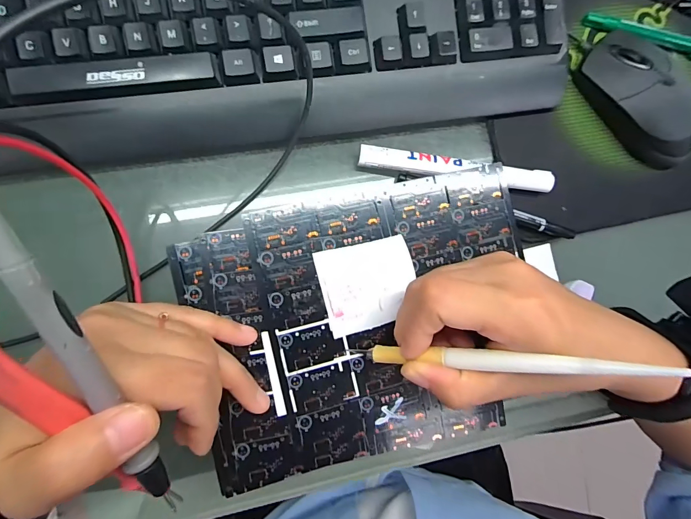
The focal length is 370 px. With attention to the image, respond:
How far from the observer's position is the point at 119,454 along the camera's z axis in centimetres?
12.7

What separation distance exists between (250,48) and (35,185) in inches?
6.68

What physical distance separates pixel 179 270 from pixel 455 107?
0.21 metres

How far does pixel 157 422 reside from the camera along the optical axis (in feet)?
0.44

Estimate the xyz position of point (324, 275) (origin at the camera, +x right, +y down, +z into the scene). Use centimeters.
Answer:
(-1.2, 0.9, 21.9)

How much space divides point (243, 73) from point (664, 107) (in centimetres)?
29.5

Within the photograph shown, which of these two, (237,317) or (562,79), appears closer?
(237,317)

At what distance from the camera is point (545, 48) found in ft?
0.85

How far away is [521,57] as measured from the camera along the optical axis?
0.26 metres

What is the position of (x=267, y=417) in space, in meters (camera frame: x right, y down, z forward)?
(-0.044, 0.089, 0.212)

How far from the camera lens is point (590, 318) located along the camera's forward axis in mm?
188

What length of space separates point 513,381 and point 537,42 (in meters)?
0.23

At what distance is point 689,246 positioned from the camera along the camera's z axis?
0.46 metres

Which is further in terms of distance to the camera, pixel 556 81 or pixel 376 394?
pixel 556 81

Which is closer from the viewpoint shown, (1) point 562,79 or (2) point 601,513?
(1) point 562,79

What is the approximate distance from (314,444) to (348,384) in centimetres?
3.8

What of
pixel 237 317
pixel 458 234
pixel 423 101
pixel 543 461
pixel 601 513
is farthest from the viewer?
pixel 543 461

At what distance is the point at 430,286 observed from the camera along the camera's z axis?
0.17 meters

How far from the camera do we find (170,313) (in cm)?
19.2

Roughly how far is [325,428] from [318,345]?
0.156ft

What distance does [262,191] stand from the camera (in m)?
0.26

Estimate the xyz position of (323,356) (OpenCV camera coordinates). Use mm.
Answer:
(-13, 56, 218)

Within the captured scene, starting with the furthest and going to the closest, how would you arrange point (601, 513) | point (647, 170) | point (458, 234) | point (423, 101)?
point (601, 513) → point (647, 170) → point (423, 101) → point (458, 234)
